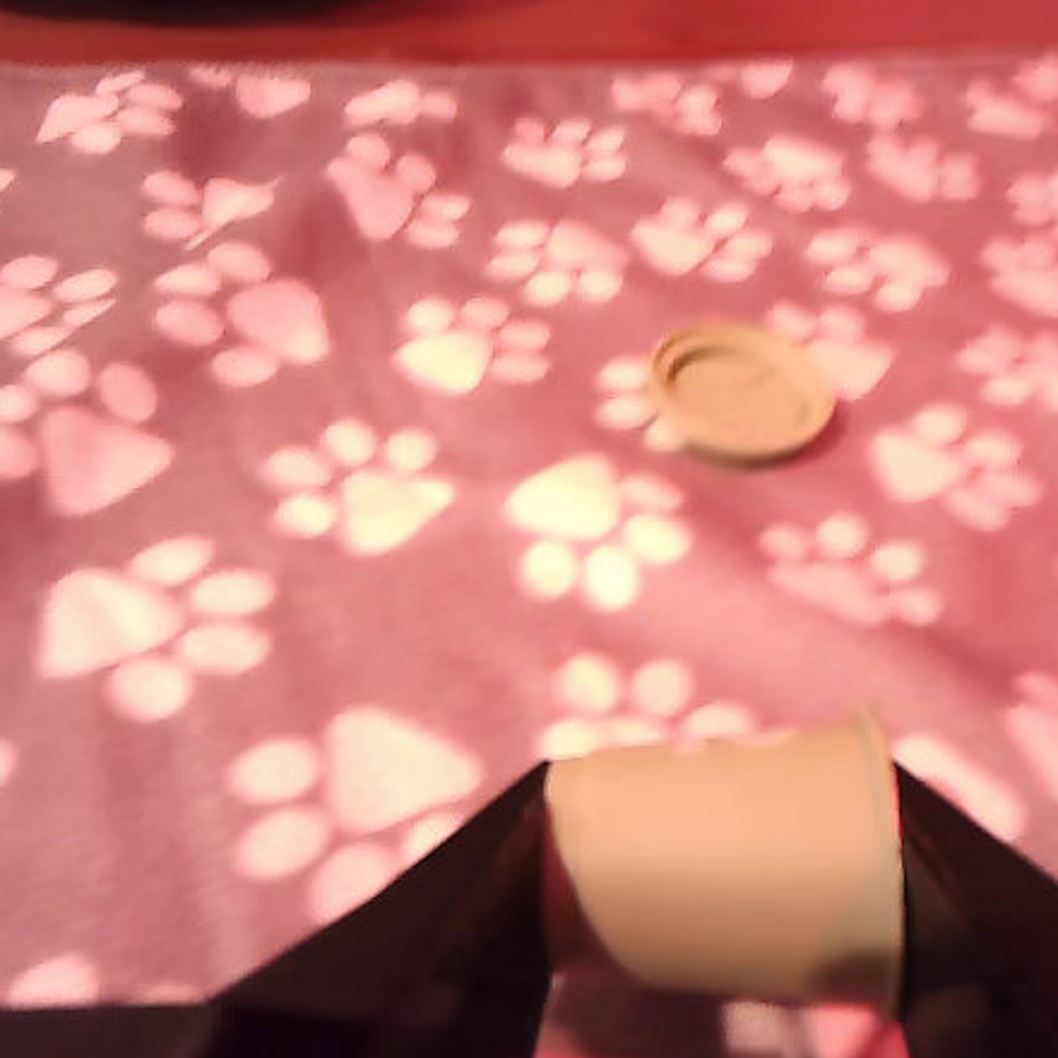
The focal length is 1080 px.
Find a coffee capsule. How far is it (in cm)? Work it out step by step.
Pixel: (724, 859)
Edges: (722, 741), (726, 999)
Span in the image = sqrt((726 - 722)**2 + (999 - 741)**2) = 258 px
Real span ~ 2.7 cm
Depth = focal length * real span / span in the image = 1080 * 2.7 / 258 = 11.3 cm
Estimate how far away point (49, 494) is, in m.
0.175
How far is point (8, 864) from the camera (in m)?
0.135
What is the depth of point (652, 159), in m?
0.286
